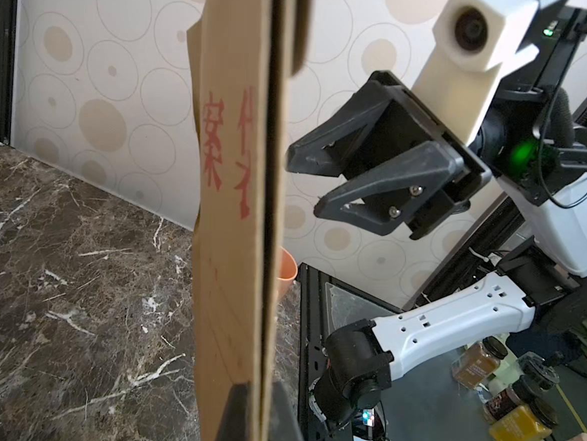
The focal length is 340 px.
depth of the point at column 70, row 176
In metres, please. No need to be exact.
About 0.64 metres.
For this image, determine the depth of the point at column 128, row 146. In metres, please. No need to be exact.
About 0.69 metres.
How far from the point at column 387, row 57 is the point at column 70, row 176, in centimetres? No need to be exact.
About 65 centimetres.
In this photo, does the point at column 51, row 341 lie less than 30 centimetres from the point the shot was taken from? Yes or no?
No.
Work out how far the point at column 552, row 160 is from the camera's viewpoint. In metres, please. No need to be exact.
About 0.31 metres.
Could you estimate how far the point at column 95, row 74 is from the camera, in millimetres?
About 621 millimetres.
